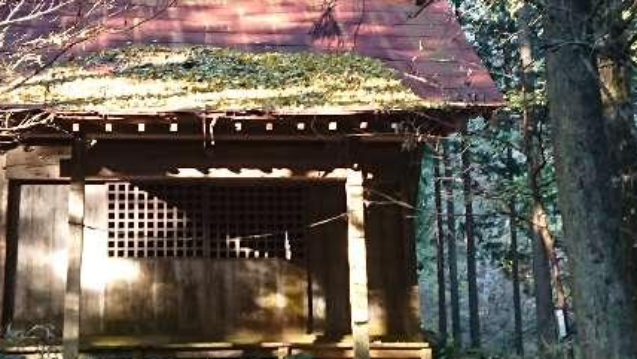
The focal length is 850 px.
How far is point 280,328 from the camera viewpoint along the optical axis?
11.1 metres

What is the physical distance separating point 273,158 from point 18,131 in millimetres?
3101

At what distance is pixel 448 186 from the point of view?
21058mm

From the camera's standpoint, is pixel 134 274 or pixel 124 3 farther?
pixel 124 3

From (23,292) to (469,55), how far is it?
6.77 meters

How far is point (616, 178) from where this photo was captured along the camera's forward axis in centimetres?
826

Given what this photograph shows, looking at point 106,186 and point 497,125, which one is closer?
point 106,186

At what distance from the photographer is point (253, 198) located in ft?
38.1

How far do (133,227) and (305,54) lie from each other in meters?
3.39

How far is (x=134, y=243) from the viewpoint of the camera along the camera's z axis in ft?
36.7

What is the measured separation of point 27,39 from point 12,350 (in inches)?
170

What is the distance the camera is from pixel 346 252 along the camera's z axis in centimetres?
1131

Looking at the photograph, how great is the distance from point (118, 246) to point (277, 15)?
4.55 meters

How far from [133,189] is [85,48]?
83.8 inches

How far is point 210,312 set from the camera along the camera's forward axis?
11098 mm

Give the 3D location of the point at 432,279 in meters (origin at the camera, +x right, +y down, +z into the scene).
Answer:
(4.83, 4.23, 36.52)

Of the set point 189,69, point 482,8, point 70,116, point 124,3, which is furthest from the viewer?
point 482,8

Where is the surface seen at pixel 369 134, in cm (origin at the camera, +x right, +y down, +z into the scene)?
(60, -53, 1001)

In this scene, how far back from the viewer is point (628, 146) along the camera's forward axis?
932 cm

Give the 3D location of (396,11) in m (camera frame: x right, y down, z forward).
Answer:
(1.25, -2.69, 13.55)

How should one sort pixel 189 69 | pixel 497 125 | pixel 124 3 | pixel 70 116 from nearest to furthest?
pixel 70 116, pixel 189 69, pixel 124 3, pixel 497 125

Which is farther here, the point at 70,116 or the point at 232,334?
the point at 232,334

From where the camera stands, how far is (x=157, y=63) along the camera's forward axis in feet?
36.5
